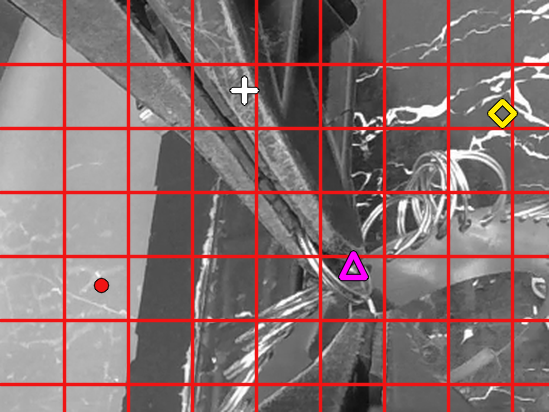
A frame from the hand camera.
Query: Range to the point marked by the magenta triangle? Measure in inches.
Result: 5.8
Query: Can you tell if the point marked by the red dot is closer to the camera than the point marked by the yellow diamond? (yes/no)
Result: no
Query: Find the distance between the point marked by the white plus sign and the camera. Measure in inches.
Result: 5.5
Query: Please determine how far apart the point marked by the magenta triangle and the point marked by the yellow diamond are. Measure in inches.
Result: 8.1
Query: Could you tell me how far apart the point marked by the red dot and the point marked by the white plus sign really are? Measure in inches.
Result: 13.7
